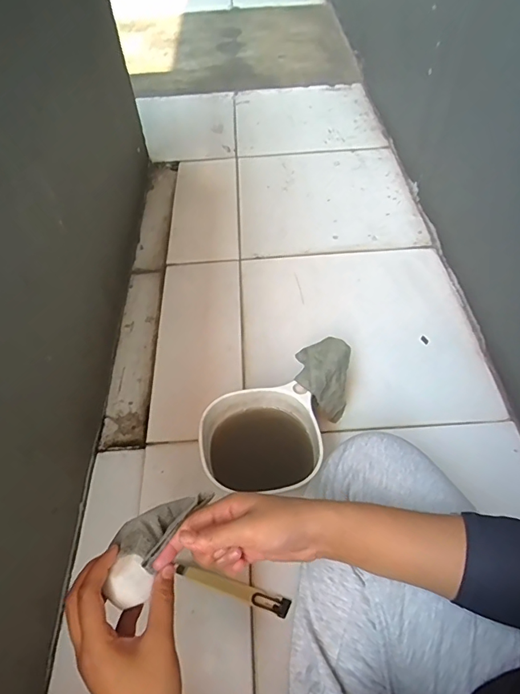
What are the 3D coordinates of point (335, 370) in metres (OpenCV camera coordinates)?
(0.103, 0.032, 0.619)

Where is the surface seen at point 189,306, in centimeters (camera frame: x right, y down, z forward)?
(-13.2, -7.6, 84.6)

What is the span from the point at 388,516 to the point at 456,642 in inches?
4.39

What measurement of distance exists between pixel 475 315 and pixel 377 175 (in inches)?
17.84

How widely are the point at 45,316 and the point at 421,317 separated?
0.591 meters

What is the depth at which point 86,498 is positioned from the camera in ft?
2.091

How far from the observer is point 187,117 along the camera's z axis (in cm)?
132.0

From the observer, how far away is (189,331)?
810 millimetres

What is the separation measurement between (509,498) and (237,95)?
1.302 meters

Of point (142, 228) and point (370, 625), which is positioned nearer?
point (370, 625)

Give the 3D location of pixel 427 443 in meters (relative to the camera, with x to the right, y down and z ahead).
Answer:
(0.245, 0.140, 0.663)

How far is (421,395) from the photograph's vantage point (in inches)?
28.14

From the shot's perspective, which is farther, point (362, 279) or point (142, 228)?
point (142, 228)

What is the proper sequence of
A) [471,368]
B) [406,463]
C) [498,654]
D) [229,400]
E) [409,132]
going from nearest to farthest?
[498,654] → [406,463] → [229,400] → [471,368] → [409,132]

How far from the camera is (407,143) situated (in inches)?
37.94

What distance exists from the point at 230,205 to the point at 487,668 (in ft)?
3.026

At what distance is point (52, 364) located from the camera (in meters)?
0.566

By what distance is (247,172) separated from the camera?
43.12 inches

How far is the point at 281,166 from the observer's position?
1.119 metres

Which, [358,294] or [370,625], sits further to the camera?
[358,294]

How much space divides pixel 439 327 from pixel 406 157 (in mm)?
448

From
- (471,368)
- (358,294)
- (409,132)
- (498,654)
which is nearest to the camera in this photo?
(498,654)

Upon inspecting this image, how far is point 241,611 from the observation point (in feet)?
1.737
